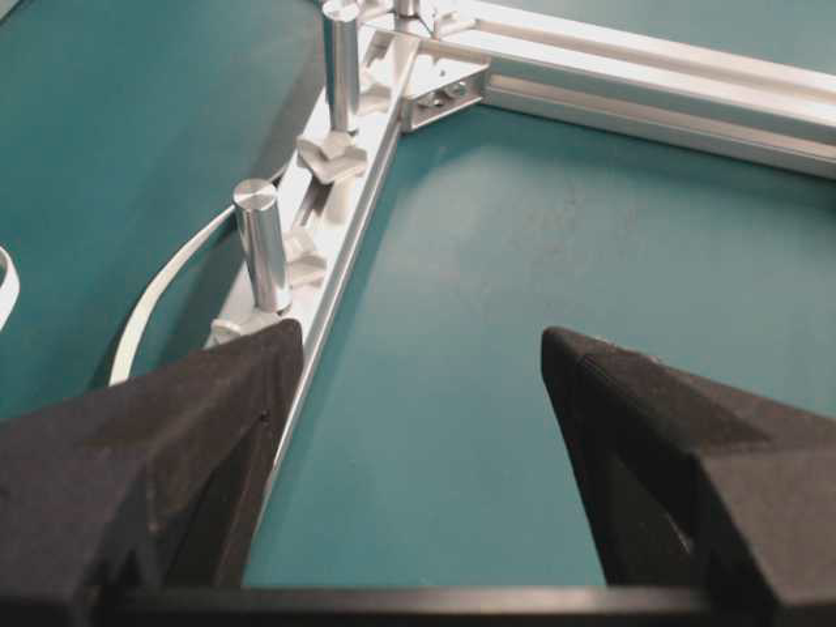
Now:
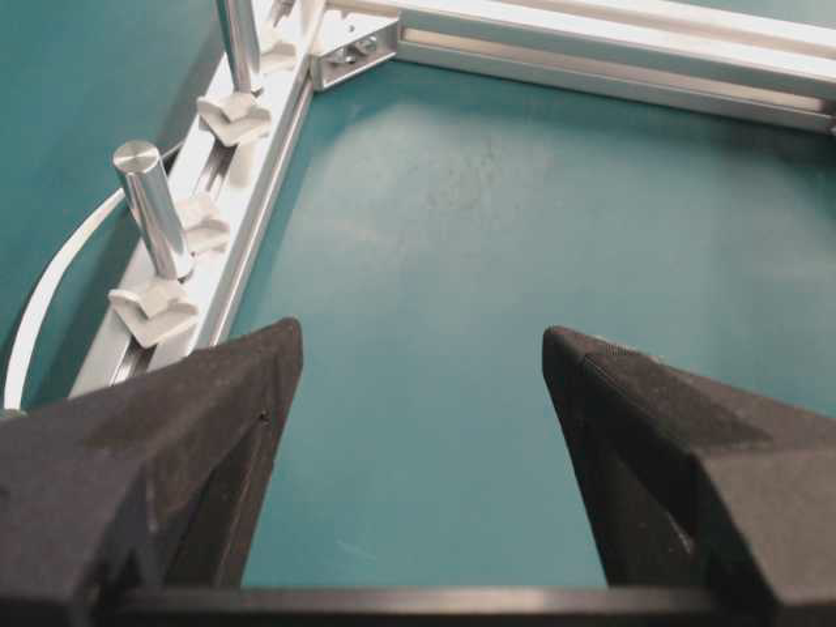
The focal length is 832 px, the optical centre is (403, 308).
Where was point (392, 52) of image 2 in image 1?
[478, 97]
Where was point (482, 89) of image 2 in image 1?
[564, 136]
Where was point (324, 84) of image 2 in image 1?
[412, 125]
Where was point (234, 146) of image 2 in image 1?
[330, 184]
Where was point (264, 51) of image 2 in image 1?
[362, 93]
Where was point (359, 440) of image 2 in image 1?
[443, 477]
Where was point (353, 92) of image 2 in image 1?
[438, 134]
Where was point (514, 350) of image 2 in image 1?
hidden
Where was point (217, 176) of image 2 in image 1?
[312, 212]
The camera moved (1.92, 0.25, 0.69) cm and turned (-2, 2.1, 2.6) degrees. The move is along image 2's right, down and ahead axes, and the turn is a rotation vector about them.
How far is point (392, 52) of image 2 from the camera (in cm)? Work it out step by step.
Match in image 1: (478, 97)
Lens distortion: small
Without the rotation = (478, 97) rotated by (2, -2.1, -2.6) degrees = (438, 64)
Shift in x = 438 − 392 = 46 px
Pixels from centre = 438 − 403 = 35 px
Depth = (focal length × move right − pixels from centre × move ahead) ÷ shift = (832 × 1.92 − 35 × 0.69) ÷ 46 = (1597.44 − 24.15) ÷ 46 = 1573.29 ÷ 46 = 34.2 cm
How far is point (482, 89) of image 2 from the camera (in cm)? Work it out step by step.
Match in image 1: (564, 136)
Lens distortion: small
Without the rotation = (564, 136) rotated by (2, -2.1, -2.6) degrees = (525, 100)
Shift in x = 525 − 482 = 43 px
Pixels from centre = 525 − 403 = 122 px
Depth = (focal length × move right − pixels from centre × move ahead) ÷ shift = (832 × 1.92 − 122 × 0.69) ÷ 43 = (1597.44 − 84.18) ÷ 43 = 1513.26 ÷ 43 = 35.2 cm
